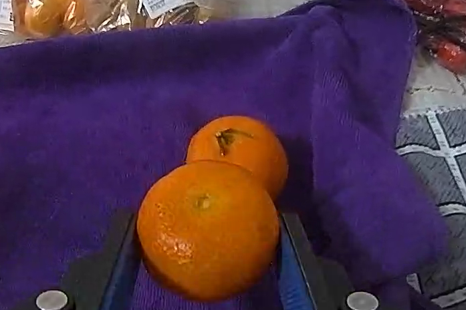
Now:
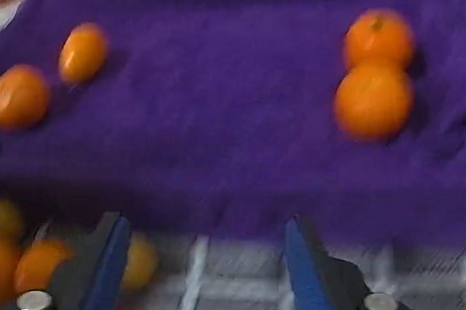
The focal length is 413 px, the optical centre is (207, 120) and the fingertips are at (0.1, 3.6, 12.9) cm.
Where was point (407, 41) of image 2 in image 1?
[275, 155]
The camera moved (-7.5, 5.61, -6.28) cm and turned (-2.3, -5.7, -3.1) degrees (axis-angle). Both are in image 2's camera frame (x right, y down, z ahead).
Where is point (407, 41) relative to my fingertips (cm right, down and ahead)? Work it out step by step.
In image 1: (275, 155)
Lens distortion: too large to triangulate
Estimated depth ≈ 21.9 cm
Right of the camera ≈ 11.8 cm
Down from the camera ≈ -4.6 cm
Offset = (right, down, depth) - fingertips = (11.8, -4.6, 21.9) - (0.1, 3.6, 12.9) = (11.7, -8.2, 9.0) cm
Between the fingers? no
